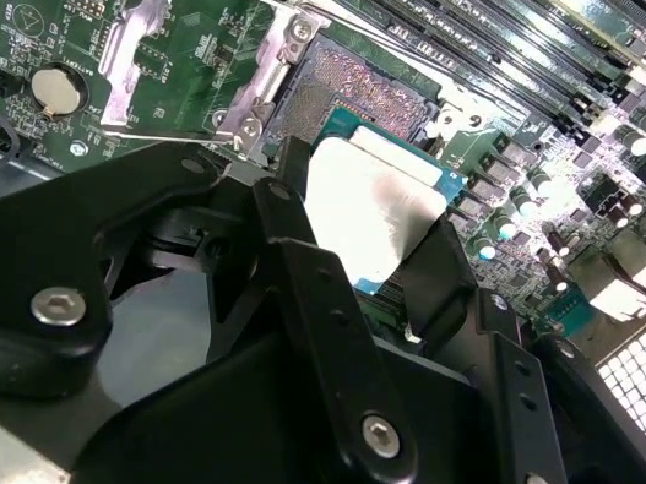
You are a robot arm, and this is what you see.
Operator: How far away from the viewer does the socket at x=361, y=81 sit? Give it in meters. A rough figure will do.
Robot: 0.20 m
Operator: Does the gap between the lens and the cpu at x=373, y=204 exceed 0.06 m?
Robot: Yep
Operator: Please report the distance between the lens and the spot at x=271, y=352. Give it in meters. A rough figure will do.
Robot: 0.08 m
Operator: distance camera the spot at x=349, y=83
Give it in meters. A rough figure will do.
Robot: 0.20 m
Operator: what is distance of the spot at x=283, y=22 to the camera
Give it in meters. A rough figure will do.
Robot: 0.18 m
Operator: Depth estimate for the spot at x=41, y=286, please. Give it in meters. A rough figure will do.
Robot: 0.06 m
Operator: From this vantage point, how far off is the spot at x=399, y=463? Give it in meters. A rough figure will do.
Robot: 0.06 m
Operator: Let me know the depth of the spot at x=386, y=14. Give it in meters. A rough figure will do.
Robot: 0.18 m
